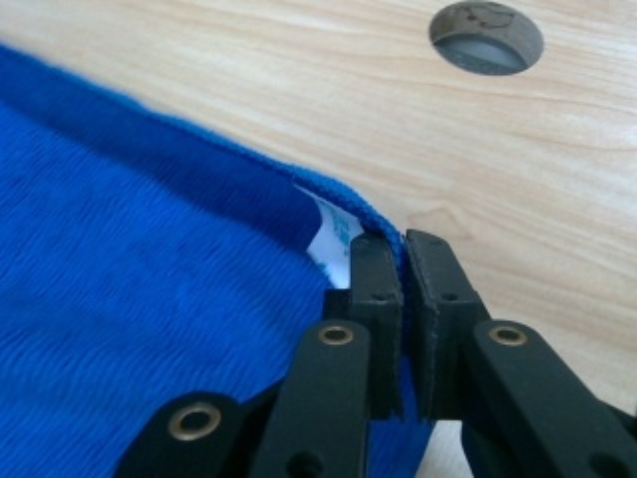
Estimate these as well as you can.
Relative to the camera, the blue cloth near (84, 299) sits at a depth of 11.4 cm.
The depth of the point at (407, 112) is 16.3 cm.
Of the two, the point at (277, 148) and the point at (215, 46), the one nearest the camera is the point at (277, 148).
Taking depth into account, the point at (100, 255) and the blue cloth near (84, 299) are 1.5 cm apart.
The 3D distance between the point at (215, 46) and the point at (277, 148) comes to 6.2 cm.
